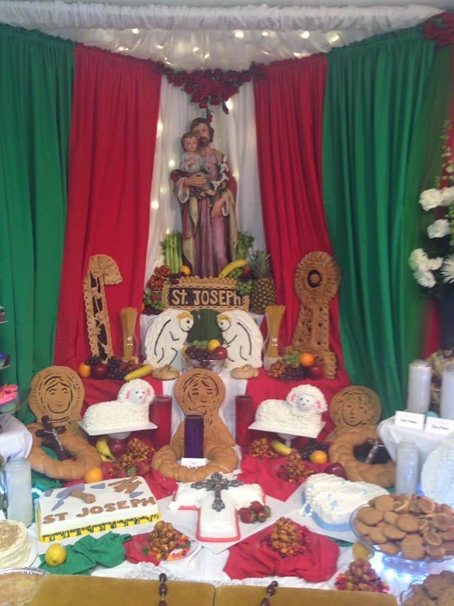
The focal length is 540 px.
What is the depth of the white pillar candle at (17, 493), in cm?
262.7
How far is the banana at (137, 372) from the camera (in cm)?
367.8
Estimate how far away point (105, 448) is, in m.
3.371
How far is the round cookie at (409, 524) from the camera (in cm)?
216.2
